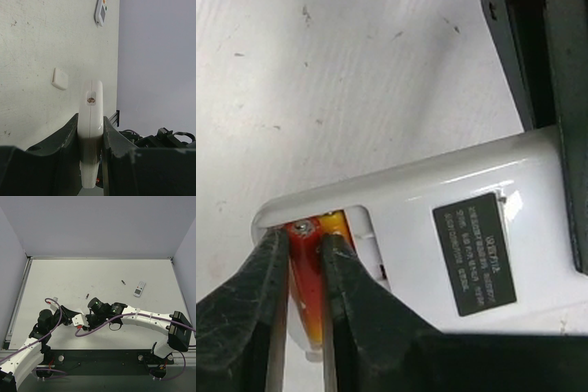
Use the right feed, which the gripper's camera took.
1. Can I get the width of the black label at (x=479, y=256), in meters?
0.016
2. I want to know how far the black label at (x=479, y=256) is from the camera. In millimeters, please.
148
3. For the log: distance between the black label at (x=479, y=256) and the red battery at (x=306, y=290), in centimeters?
4.8
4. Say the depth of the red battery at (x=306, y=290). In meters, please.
0.148
